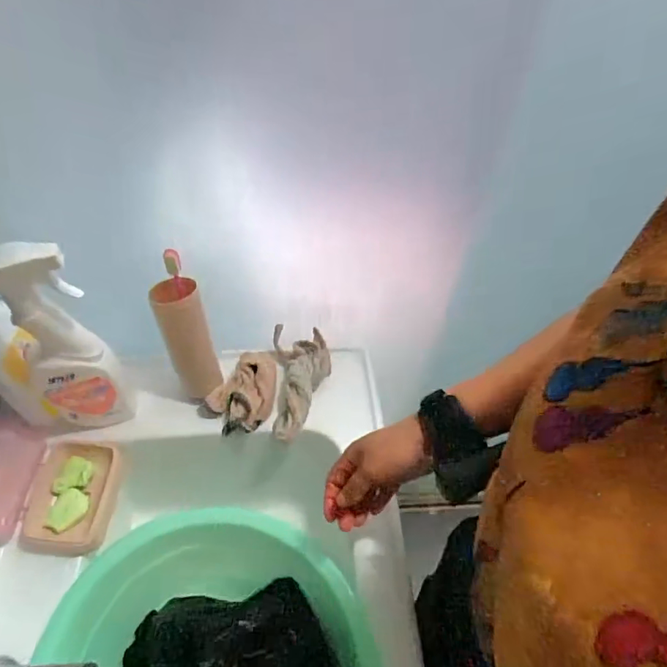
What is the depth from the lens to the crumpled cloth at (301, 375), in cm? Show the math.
Edges: (281, 324), (281, 440)
Physical span parallel to the image plane ≈ 15.2 cm
Span in the image = 440 - 324 = 116 px
Focal length ≈ 500 px
Depth = focal length · physical span / span in the image = 500 · 15.2 / 116 = 65.5 cm
